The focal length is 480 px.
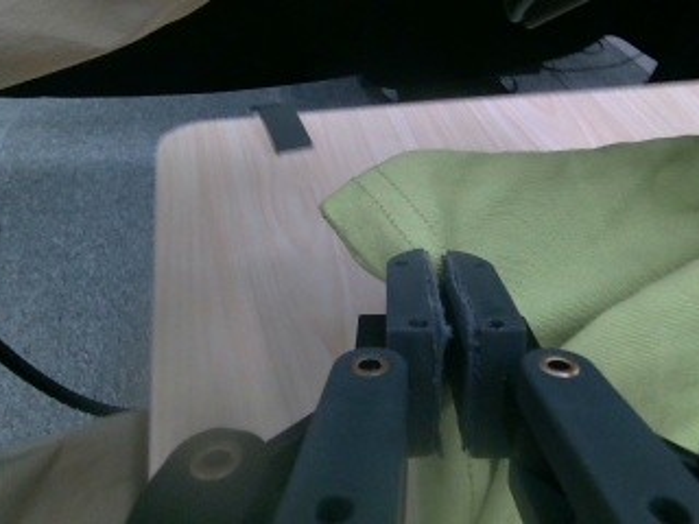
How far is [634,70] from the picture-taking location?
1.569 metres

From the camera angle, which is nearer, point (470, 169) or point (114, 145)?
point (470, 169)

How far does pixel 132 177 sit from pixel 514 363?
1345mm

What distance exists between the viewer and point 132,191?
48.67 inches

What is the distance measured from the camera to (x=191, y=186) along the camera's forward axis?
0.257m

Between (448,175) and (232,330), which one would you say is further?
(232,330)

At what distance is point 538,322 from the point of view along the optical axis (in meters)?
0.123

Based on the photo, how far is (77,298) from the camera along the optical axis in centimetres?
102.9

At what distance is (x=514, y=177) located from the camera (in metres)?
0.172

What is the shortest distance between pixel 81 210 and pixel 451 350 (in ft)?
4.220

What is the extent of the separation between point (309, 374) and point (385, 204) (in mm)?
75

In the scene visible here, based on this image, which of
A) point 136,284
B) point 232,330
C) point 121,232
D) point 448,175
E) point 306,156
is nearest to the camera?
point 448,175

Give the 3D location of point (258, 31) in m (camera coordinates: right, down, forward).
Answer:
(-0.211, -0.545, 1.140)

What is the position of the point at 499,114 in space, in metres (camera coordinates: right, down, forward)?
(0.100, -0.099, 0.309)

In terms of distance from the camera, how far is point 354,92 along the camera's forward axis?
138.8 cm

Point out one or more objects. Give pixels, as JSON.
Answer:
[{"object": "hem", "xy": [433, 260]}]

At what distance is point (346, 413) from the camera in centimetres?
6.1

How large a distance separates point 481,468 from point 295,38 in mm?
1236
